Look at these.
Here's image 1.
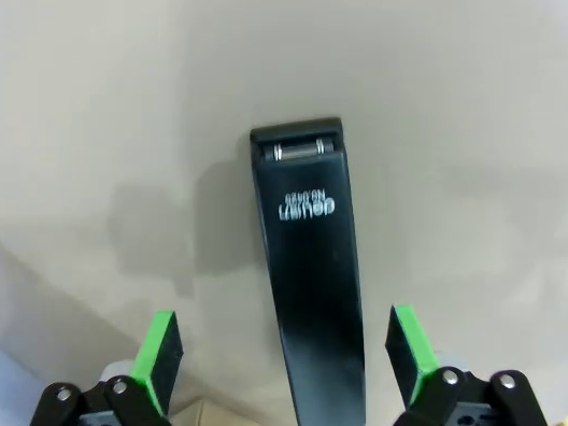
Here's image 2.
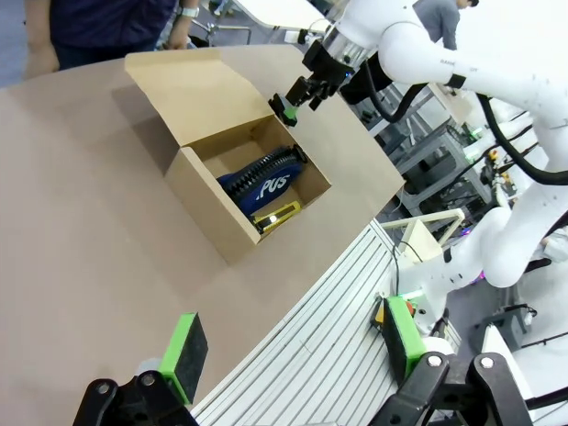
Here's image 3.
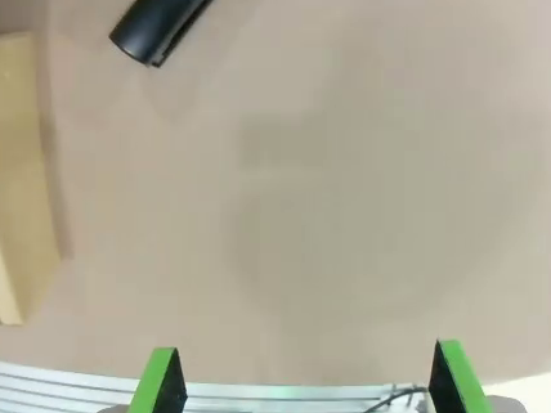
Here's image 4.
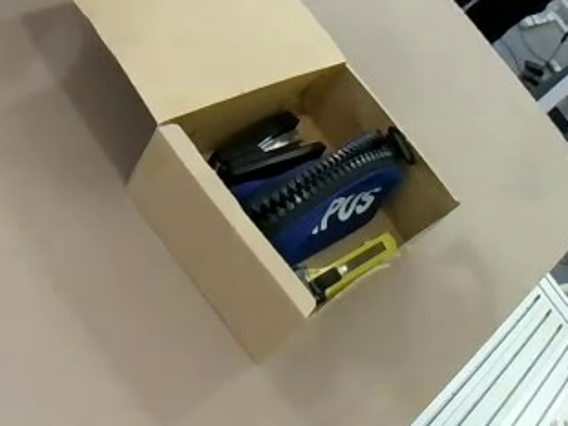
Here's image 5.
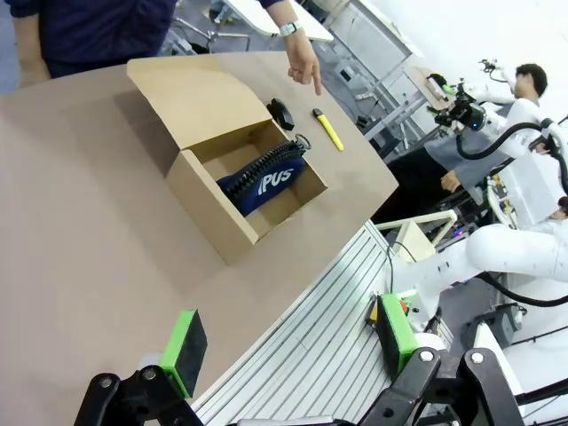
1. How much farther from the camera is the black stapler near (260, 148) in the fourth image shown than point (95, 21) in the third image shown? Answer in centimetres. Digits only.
33.7
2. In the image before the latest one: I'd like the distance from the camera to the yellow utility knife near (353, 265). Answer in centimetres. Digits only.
61.6
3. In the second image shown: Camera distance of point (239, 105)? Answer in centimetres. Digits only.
59.0
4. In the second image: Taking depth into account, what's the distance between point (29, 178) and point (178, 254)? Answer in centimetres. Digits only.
25.8
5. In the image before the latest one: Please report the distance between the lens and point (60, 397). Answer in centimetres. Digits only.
42.9
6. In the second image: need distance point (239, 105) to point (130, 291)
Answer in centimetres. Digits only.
37.5
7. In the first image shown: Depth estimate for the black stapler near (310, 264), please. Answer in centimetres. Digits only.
11.7
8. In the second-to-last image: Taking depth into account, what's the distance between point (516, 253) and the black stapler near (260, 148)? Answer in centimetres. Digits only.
35.4
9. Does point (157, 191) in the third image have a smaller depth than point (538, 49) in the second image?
yes
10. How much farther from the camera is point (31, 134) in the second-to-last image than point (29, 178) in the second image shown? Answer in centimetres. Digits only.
14.7
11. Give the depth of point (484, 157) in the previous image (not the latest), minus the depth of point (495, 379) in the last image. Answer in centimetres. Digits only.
76.0
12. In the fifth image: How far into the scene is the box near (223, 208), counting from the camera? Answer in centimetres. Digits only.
46.3
